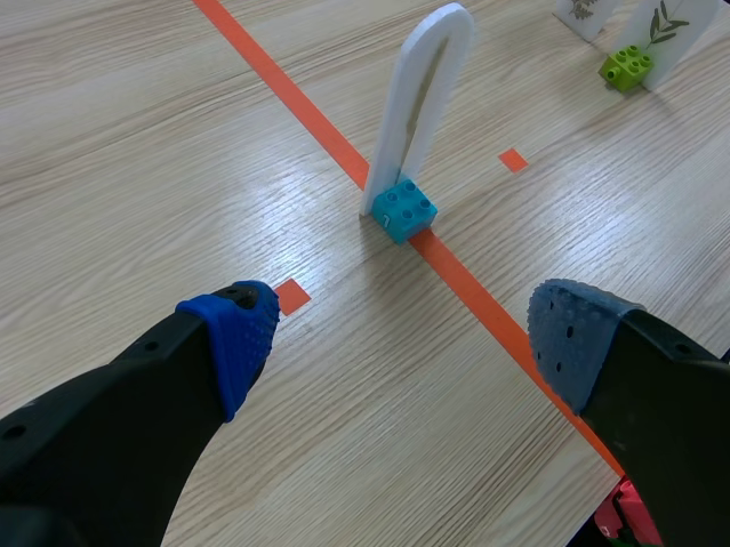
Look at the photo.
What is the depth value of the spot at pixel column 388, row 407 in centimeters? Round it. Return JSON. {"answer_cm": 26}
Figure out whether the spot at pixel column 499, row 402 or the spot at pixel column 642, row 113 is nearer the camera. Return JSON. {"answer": "spot at pixel column 499, row 402"}
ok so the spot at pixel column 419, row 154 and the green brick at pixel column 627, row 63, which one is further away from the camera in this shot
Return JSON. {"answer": "green brick at pixel column 627, row 63"}
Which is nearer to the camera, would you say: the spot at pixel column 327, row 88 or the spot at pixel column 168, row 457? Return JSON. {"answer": "spot at pixel column 168, row 457"}
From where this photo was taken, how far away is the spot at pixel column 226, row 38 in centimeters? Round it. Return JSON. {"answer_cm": 38}
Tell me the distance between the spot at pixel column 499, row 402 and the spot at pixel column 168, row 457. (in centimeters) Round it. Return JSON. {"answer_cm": 22}
